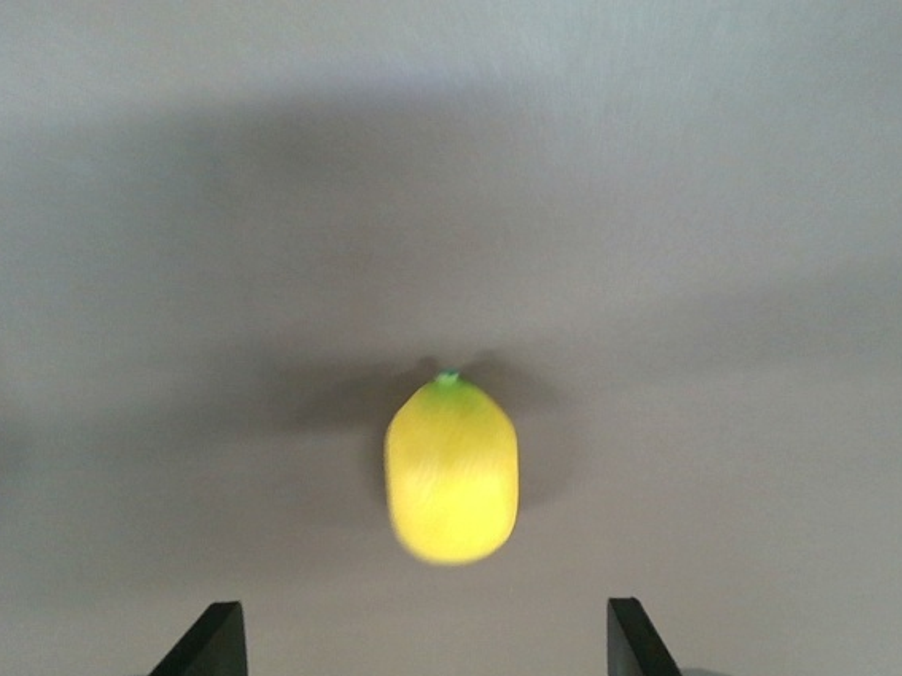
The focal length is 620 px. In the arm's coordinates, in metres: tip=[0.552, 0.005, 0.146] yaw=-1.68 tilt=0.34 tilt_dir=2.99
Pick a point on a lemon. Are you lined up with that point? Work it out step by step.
Lemon: pixel (451, 468)
Going straight down, the gripper lands at: (445, 388)
Error right in the image ~ 0.004 m
Error up in the image ~ -0.023 m
Image right, in the arm's axes = (cos(yaw), sin(yaw)) = (cos(-1.68), sin(-1.68)) = (-0.109, -0.994)
Image up, in the arm's axes = (-sin(yaw), cos(yaw)) = (0.994, -0.109)
Move = error right * image right + error up * image up = 0.004 * (-0.109, -0.994) + (-0.023) * (0.994, -0.109) = (-0.023, -0.001) m
New position = tip + move = (0.552, 0.005) + (-0.023, -0.001) = (0.529, 0.004) m
Distance to move = sqrt((-0.023)**2 + (-0.001)**2) = 0.023 m
Lined up (within 0.02 m)? 0.023 >= 0.02, so no
